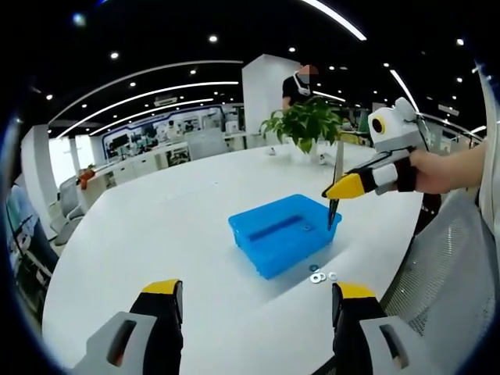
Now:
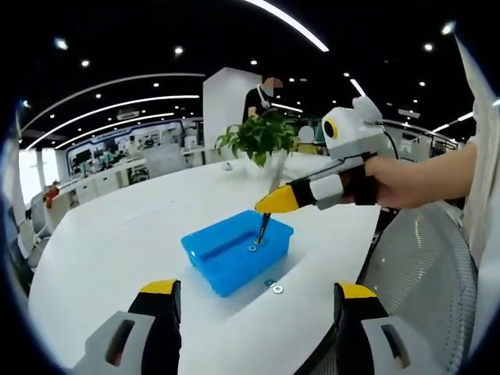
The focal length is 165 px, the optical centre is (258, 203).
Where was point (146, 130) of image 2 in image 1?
[185, 115]
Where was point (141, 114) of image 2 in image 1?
[179, 100]
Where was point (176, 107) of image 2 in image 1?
[216, 93]
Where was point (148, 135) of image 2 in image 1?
[187, 120]
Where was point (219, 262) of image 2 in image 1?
[264, 244]
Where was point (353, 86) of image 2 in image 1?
[393, 77]
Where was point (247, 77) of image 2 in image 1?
[286, 64]
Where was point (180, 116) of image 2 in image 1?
[220, 101]
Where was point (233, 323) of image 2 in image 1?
[274, 306]
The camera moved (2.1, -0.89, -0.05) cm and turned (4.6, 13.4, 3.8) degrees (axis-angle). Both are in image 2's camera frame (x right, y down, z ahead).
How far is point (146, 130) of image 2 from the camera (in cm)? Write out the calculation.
In image 1: (185, 115)
Lens distortion: too large to triangulate
Estimated depth ≈ 373.1 cm
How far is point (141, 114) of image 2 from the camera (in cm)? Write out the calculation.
In image 1: (179, 100)
Lens distortion: too large to triangulate
Estimated depth ≈ 345.5 cm
